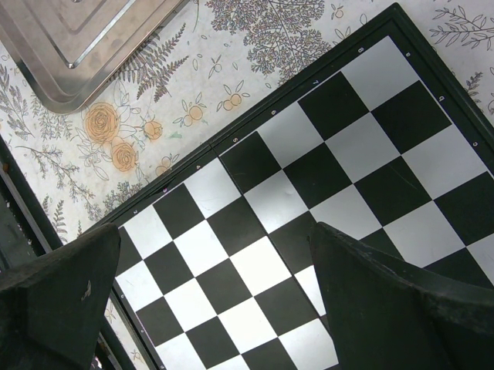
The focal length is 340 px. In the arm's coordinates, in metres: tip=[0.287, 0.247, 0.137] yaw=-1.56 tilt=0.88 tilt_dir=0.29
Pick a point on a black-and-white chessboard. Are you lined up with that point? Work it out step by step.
Black-and-white chessboard: pixel (361, 154)
Going straight down, the gripper lands at: (263, 206)
Offset right in the image ≈ 0.068 m
Offset up in the image ≈ 0.038 m
Image right, in the arm's axes = (cos(yaw), sin(yaw)) = (cos(-1.56), sin(-1.56)) = (0.011, -1.000)
Image up, in the arm's axes = (-sin(yaw), cos(yaw)) = (1.000, 0.011)
Move = offset right × image right + offset up × image up = 0.068 × (0.011, -1.000) + 0.038 × (1.000, 0.011) = (0.039, -0.068) m
Target = tip + move = (0.287, 0.247) + (0.039, -0.068) = (0.326, 0.179) m
Distance to move = √(0.039² + (-0.068)²) = 0.078 m
Lined up (within 0.02 m)? 0.078 ≥ 0.02, so no
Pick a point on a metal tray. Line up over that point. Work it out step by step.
Metal tray: pixel (70, 38)
Going straight down, the gripper lands at: (263, 206)
Offset right in the image ≈ -0.193 m
Offset up in the image ≈ 0.160 m
Image right, in the arm's axes = (cos(yaw), sin(yaw)) = (cos(-1.56), sin(-1.56)) = (0.011, -1.000)
Image up, in the arm's axes = (-sin(yaw), cos(yaw)) = (1.000, 0.011)
Move = offset right × image right + offset up × image up = -0.193 × (0.011, -1.000) + 0.160 × (1.000, 0.011) = (0.158, 0.195) m
Target = tip + move = (0.287, 0.247) + (0.158, 0.195) = (0.445, 0.442) m
Distance to move = √(0.158² + 0.195²) = 0.251 m
Lined up before moving (within 0.02 m)? 0.251 ≥ 0.02, so no
